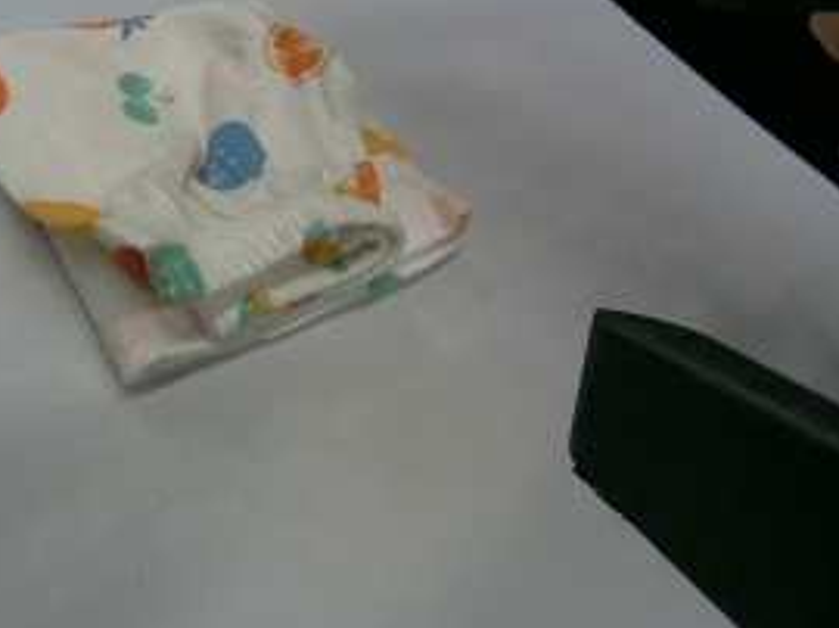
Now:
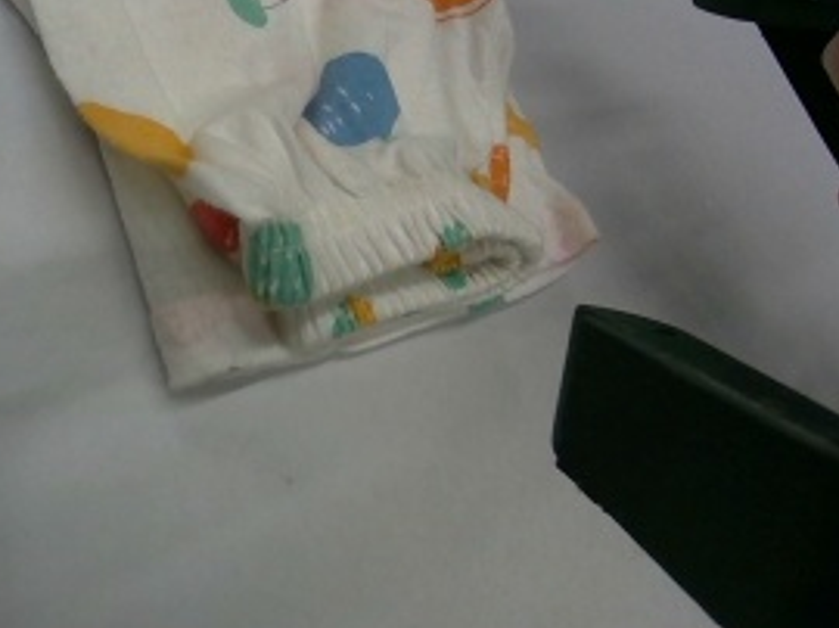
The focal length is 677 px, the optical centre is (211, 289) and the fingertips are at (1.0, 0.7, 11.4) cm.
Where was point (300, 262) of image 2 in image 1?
[188, 269]
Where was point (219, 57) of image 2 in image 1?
[122, 151]
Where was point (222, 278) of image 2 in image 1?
[147, 299]
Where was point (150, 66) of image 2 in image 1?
[71, 168]
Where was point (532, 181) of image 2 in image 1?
[408, 184]
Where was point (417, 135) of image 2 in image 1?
[284, 169]
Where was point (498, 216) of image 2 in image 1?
[350, 209]
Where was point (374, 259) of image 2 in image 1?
[253, 259]
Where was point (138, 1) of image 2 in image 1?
[56, 128]
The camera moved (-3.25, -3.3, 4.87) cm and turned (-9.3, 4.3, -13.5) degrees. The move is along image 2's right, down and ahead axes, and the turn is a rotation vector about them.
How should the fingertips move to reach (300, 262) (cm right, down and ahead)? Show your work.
Match in image 1: (188, 269)
Lens distortion: small
Corrected for the turn = (188, 269) rotated by (9.3, -4.3, 13.5) degrees = (155, 147)
Disparity in x = 155 − 300 = -145 px
Pixels from centre = 155 − 211 = -56 px
Depth = (focal length × move right − pixels from centre × move ahead) ÷ disparity = (677 × (-3.25) − (-56) × 4.87) ÷ (-145) = (-2200.25 − (-272.72)) ÷ (-145) = -1927.53 ÷ (-145) = 13.3 cm
Right of the camera = (x − centre x) × depth ÷ focal length = (300 − 211) × 13.3 ÷ 677 = 1.7 cm
Down from the camera = (y − centre y) × depth ÷ focal length = (262 − 289) × 13.3 ÷ 677 = -0.5 cm
Offset = (right, down, depth) − fingertips = (1.7, -0.5, 13.3) − (1.0, 0.7, 11.4) = (0.7, -1.2, 1.9) cm
Between the fingers? no
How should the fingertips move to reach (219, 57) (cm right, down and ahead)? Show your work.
Match in image 1: (122, 151)
Lens distortion: small
Corrected for the turn = (122, 151) rotated by (9.3, -4.3, 13.5) degrees = (115, 6)
Disparity in x = 115 − 219 = -104 px
Pixels from centre = 115 − 211 = -96 px
Depth = (focal length × move right − pixels from centre × move ahead) ÷ disparity = (677 × (-3.25) − (-96) × 4.87) ÷ (-104) = (-2200.25 − (-467.52)) ÷ (-104) = -1732.73 ÷ (-104) = 16.7 cm
Right of the camera = (x − centre x) × depth ÷ focal length = (219 − 211) × 16.7 ÷ 677 = 0.2 cm
Down from the camera = (y − centre y) × depth ÷ focal length = (57 − 289) × 16.7 ÷ 677 = -5.7 cm
Offset = (right, down, depth) − fingertips = (0.2, -5.7, 16.7) − (1.0, 0.7, 11.4) = (-0.8, -6.4, 5.3) cm
Between the fingers? no
